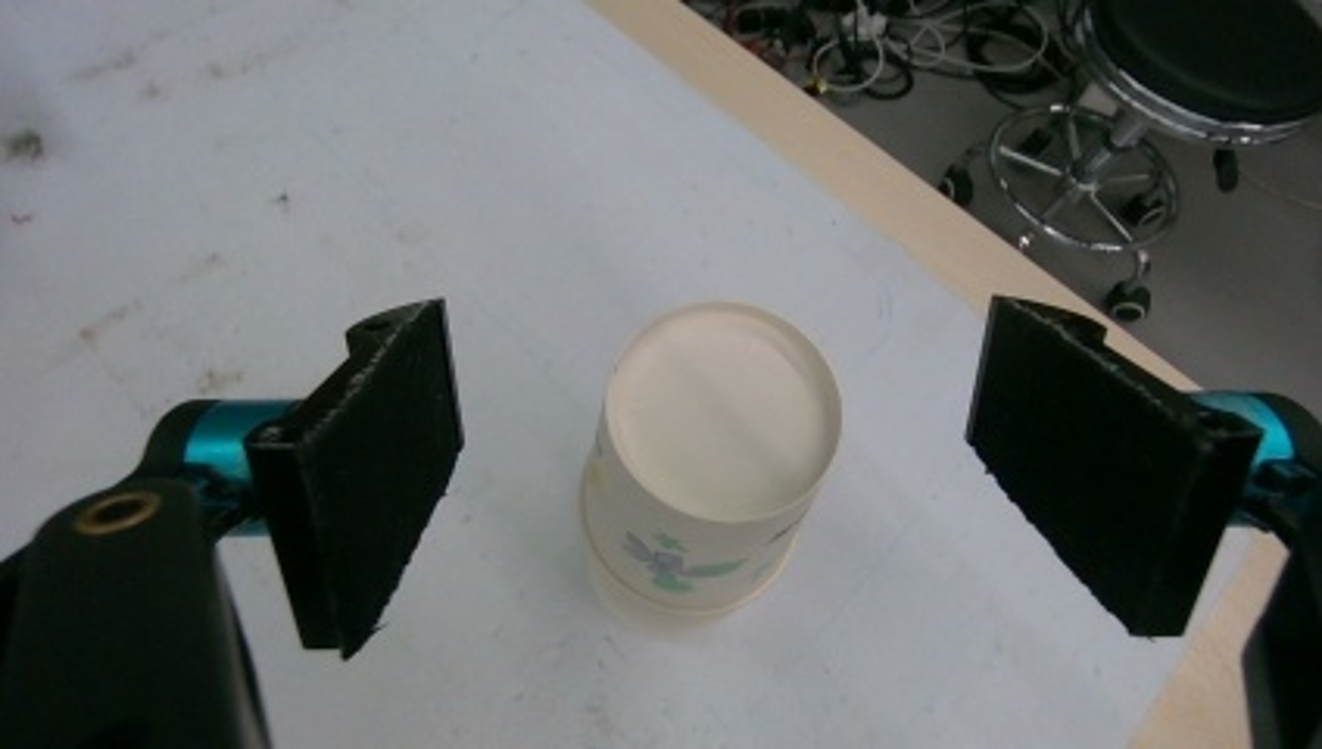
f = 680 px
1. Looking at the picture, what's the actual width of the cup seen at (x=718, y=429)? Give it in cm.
The cup seen at (x=718, y=429): about 4.7 cm.
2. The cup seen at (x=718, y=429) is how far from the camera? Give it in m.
Its depth is about 0.144 m.
